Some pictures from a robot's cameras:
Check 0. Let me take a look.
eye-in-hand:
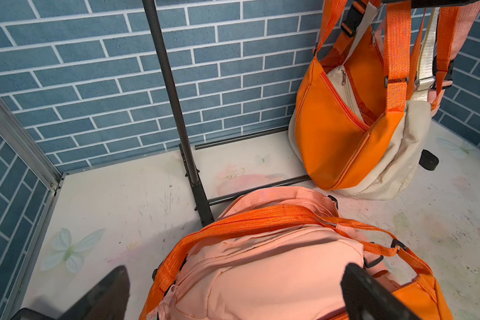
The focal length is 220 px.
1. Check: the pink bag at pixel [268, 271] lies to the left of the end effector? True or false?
false
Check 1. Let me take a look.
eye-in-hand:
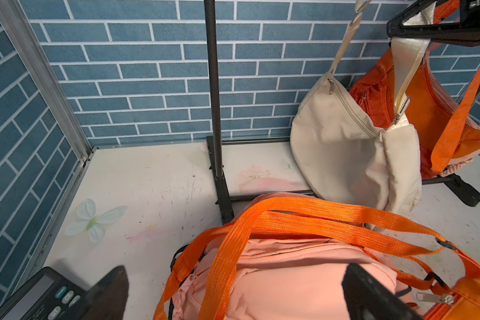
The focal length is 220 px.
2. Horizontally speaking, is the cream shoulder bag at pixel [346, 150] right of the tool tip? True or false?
true
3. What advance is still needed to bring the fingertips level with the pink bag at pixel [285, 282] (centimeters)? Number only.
9.3
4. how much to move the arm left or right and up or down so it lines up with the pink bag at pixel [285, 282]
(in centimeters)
right: 5.7, then down: 15.8
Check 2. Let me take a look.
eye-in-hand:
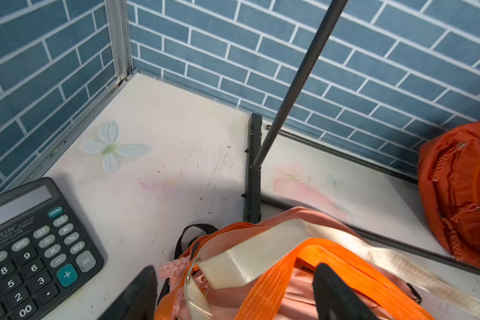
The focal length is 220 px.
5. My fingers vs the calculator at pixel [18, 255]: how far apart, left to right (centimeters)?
left: 25.4
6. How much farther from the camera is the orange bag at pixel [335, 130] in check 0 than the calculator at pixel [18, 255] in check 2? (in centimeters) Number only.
21.0
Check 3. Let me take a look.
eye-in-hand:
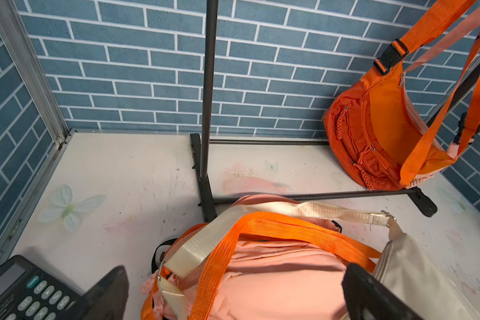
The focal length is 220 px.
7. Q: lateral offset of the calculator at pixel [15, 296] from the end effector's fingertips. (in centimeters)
left: 31.5
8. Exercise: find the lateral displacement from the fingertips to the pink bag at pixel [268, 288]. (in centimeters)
right: 4.0
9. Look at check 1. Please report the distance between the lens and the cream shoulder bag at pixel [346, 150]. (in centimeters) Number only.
45.8
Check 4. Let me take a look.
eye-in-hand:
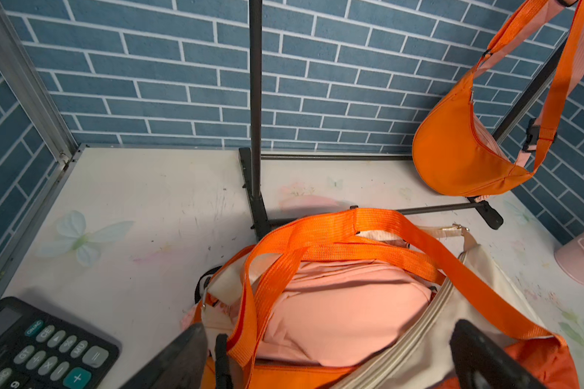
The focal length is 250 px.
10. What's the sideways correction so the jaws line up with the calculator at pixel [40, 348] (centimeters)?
left: 33.1
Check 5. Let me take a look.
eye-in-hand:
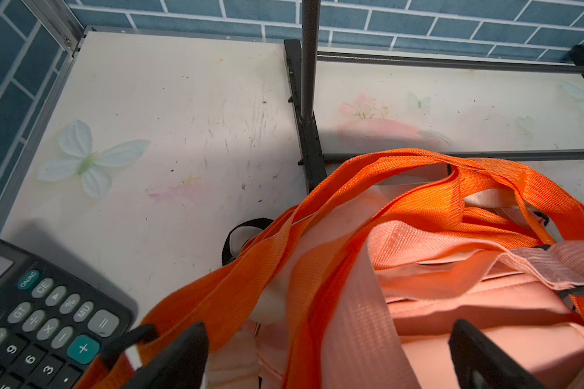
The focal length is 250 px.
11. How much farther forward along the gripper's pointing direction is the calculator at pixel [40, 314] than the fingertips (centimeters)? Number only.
8.6
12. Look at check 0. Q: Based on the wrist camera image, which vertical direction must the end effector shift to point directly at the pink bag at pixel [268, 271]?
down
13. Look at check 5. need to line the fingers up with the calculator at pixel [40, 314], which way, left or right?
left
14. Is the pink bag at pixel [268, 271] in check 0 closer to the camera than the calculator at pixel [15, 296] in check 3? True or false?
true
